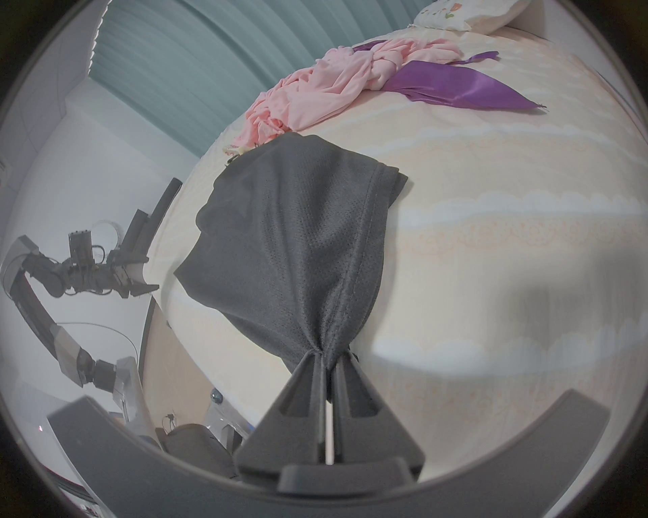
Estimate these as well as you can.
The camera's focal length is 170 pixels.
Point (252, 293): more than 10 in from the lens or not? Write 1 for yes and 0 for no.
0
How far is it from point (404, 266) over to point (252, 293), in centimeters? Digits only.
10.5
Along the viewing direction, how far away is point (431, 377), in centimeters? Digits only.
6.1
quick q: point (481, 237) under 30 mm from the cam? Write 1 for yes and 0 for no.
0
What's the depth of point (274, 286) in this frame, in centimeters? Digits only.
10.9
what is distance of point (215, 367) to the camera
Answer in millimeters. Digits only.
136
